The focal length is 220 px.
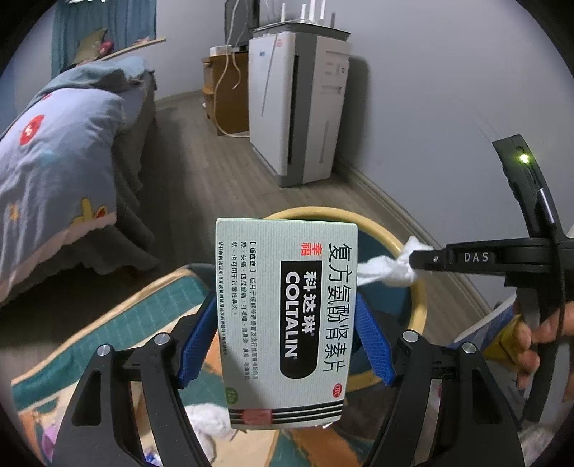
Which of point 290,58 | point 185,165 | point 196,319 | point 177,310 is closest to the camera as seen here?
point 196,319

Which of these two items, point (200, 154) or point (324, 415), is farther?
point (200, 154)

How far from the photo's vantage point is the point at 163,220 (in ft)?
2.220

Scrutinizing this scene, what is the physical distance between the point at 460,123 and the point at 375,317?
58.0 cm

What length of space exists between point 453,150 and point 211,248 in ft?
2.376

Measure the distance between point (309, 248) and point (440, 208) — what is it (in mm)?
608

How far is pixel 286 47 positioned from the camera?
0.456 meters

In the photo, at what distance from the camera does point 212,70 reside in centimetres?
88.9

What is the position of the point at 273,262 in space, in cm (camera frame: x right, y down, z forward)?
(-0.6, 1.2, 10.3)

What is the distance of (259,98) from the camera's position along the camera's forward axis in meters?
0.730

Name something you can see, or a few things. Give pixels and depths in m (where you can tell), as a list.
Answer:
- wooden cabinet (226, 97): 1.003 m
- teal-orange rug (118, 323): 0.212 m
- blue quilt (54, 162)
- white air purifier (301, 108): 0.616 m
- tissue (384, 271): 0.182 m
- green-white Coltalin medicine box (287, 316): 0.101 m

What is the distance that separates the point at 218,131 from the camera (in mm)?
1160

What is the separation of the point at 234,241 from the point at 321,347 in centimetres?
6.9

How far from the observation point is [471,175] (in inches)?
15.71

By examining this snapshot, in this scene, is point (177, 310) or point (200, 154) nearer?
point (177, 310)

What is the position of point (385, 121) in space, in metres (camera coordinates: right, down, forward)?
(0.320, -0.375, 0.597)

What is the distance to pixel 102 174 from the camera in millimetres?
245

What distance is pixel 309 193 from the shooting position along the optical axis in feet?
2.669
